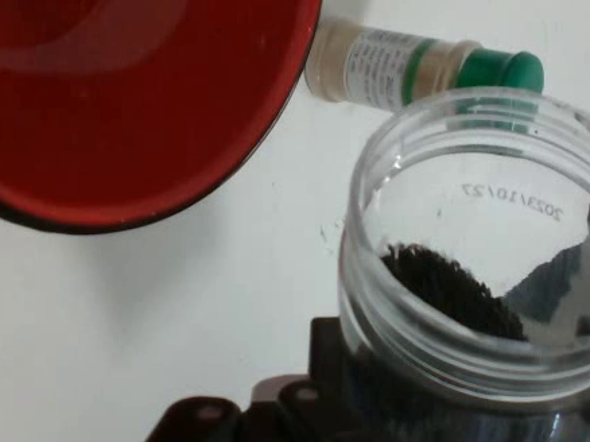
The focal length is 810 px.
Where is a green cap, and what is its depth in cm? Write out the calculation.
Location: (485, 66)
Opposite edges: (461, 67), (543, 72)
Size in the image = sqrt((543 - 461)^2 + (72 - 67)^2) = 82 px
Physical size: about 3.3 cm
Depth = focal length * physical size / size in the image = 810 * 3.3 / 82 = 32.6 cm
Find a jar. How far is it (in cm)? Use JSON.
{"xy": [505, 181], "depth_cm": 18.3}
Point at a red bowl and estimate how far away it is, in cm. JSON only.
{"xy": [96, 77], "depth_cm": 26.7}
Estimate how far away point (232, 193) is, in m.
0.358
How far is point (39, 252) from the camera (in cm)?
29.1
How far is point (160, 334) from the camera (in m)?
0.351
